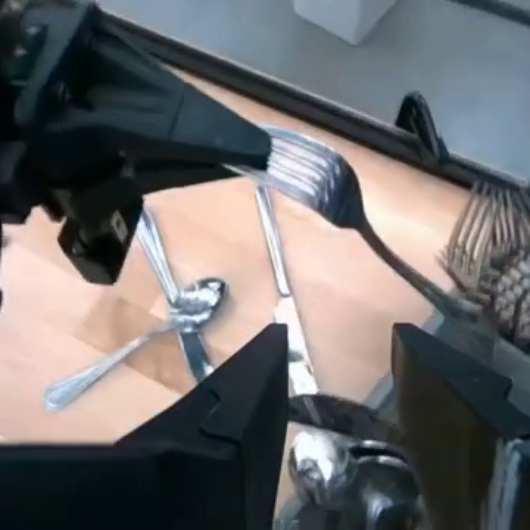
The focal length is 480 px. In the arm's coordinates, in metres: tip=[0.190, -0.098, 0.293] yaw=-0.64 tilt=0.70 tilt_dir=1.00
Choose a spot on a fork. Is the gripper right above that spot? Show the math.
Fork: pixel (305, 174)
Going straight down, the gripper lands at: (333, 407)
Error right in the picture ≈ -0.012 m
Error up in the picture ≈ 0.071 m
Picture right, in the arm's axes = (cos(yaw), sin(yaw)) = (cos(-0.64), sin(-0.64)) = (0.802, -0.597)
Picture up, in the arm's axes = (-sin(yaw), cos(yaw)) = (0.597, 0.802)
Move = error right · picture right + error up · picture up = -0.012 · (0.802, -0.597) + 0.071 · (0.597, 0.802) = (0.033, 0.064) m
Target = tip + move = (0.190, -0.098) + (0.033, 0.064) = (0.223, -0.034) m
Distance to move = √(0.033² + 0.064²) = 0.072 m
Lined up (within 0.02 m)? 0.072 ≥ 0.02, so no
